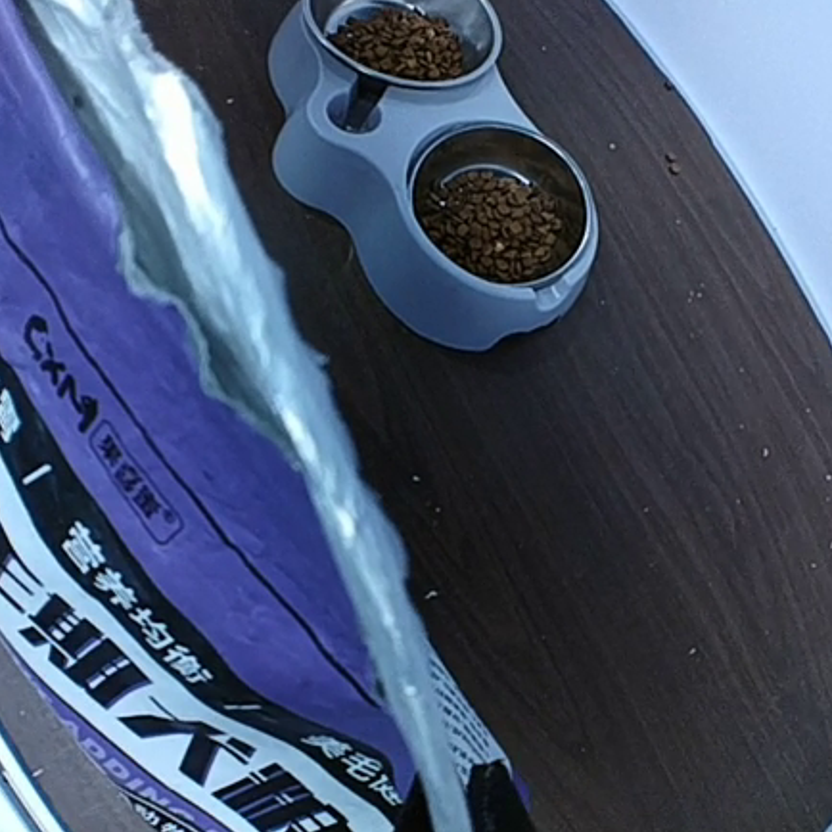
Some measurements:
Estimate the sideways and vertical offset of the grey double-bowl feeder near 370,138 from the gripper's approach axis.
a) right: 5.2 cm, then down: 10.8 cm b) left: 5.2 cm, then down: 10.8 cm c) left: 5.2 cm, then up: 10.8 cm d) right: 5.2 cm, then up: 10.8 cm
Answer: c)
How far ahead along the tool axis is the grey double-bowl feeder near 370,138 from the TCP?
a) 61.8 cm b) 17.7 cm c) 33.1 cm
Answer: c)
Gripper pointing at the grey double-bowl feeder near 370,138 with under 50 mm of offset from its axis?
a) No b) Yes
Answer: a)
